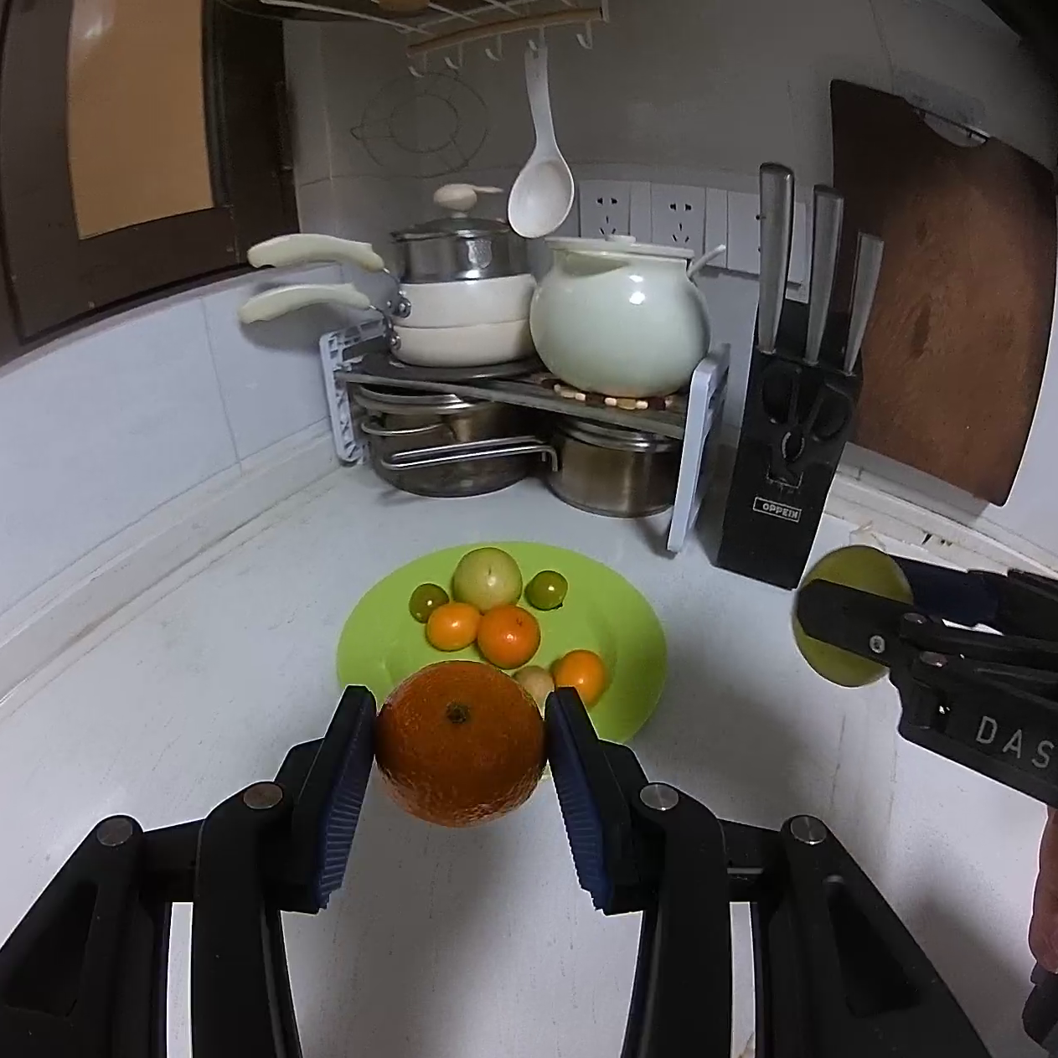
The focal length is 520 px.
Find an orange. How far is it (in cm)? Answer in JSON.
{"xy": [458, 735], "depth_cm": 10.0}
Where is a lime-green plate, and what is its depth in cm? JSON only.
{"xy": [602, 614], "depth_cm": 36.5}
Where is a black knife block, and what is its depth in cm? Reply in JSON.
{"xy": [798, 421], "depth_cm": 30.5}
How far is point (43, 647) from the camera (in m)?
0.353
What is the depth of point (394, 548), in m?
0.469
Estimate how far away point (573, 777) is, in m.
0.087
